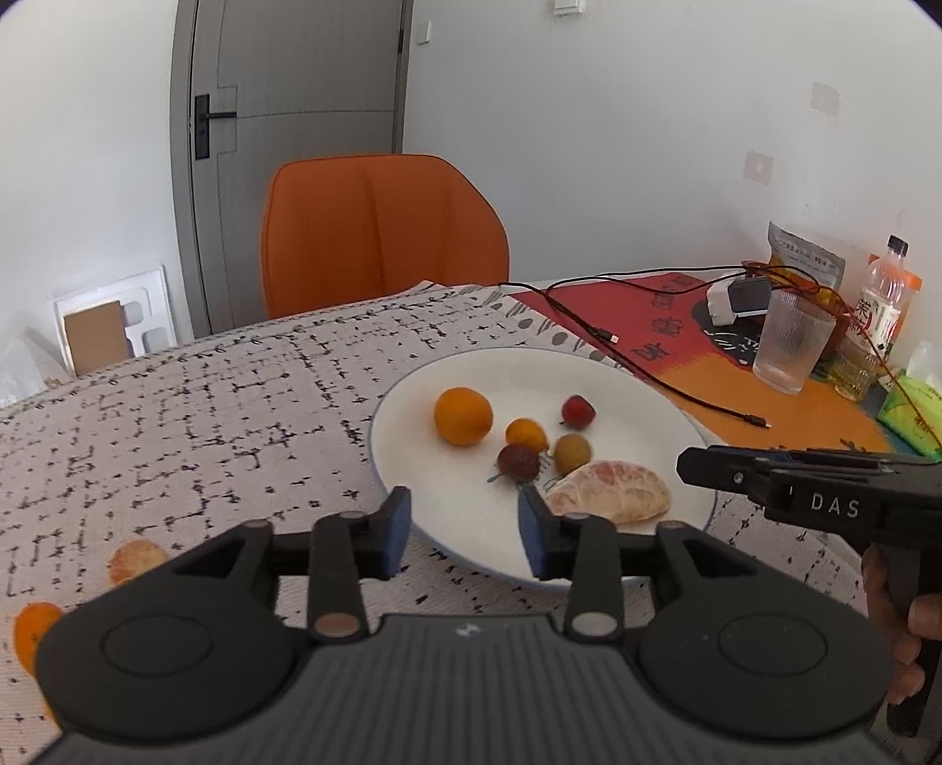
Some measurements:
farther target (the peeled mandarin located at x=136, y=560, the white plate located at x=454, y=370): the white plate
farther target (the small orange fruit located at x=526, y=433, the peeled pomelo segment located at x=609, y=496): the small orange fruit
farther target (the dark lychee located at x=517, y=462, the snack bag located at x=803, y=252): the snack bag
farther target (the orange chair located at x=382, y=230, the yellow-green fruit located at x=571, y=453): the orange chair
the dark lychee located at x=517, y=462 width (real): 1.0 in
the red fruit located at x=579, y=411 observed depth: 11.5 in
